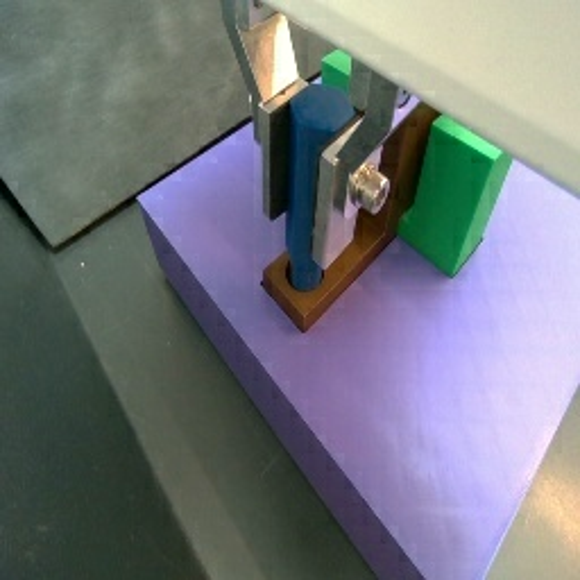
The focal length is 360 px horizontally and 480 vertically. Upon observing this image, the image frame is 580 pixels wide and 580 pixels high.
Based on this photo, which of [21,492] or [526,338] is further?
[21,492]

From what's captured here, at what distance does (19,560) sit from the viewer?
0.177m

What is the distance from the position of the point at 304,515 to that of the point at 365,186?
0.131 m

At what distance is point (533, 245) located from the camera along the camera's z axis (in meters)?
0.195

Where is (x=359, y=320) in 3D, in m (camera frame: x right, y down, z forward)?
(0.038, 0.010, 0.176)

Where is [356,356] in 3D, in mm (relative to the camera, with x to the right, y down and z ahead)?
(34, 22, 166)

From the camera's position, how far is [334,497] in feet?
0.532

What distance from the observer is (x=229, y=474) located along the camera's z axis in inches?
7.64

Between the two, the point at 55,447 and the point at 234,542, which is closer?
the point at 234,542

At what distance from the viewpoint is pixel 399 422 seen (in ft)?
0.490

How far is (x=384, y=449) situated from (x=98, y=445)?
0.160 m

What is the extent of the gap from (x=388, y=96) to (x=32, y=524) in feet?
0.741

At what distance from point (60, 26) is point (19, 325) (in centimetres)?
18.2

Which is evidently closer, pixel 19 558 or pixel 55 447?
pixel 19 558

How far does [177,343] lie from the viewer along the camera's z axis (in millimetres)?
238

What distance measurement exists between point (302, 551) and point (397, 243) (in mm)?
132

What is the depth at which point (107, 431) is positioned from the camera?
0.207 metres

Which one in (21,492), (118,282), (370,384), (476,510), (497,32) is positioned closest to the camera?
(497,32)

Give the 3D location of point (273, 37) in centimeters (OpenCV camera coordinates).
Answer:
(-0.4, -6.7, 12.4)

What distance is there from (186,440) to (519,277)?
7.64 inches

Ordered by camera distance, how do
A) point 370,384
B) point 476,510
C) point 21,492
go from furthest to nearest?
1. point 21,492
2. point 370,384
3. point 476,510

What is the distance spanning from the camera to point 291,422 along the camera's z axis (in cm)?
16.7

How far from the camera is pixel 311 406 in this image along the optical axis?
155mm
